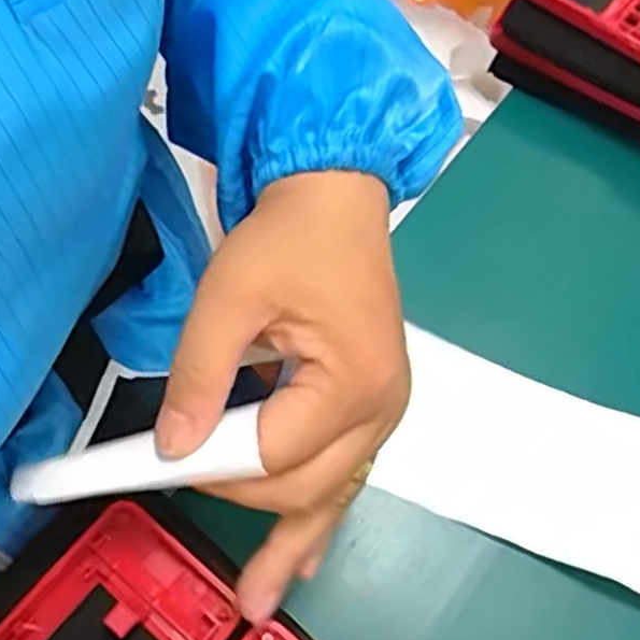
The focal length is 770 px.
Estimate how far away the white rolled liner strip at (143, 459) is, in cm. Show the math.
Edge pixels: (10, 491), (259, 441)
Physical size: about 7.9 cm
Size in the image = sqrt((259 - 10)^2 + (491 - 441)^2) = 254 px
Distance = focal length * physical size / size in the image = 770 * 7.9 / 254 = 23.9 cm
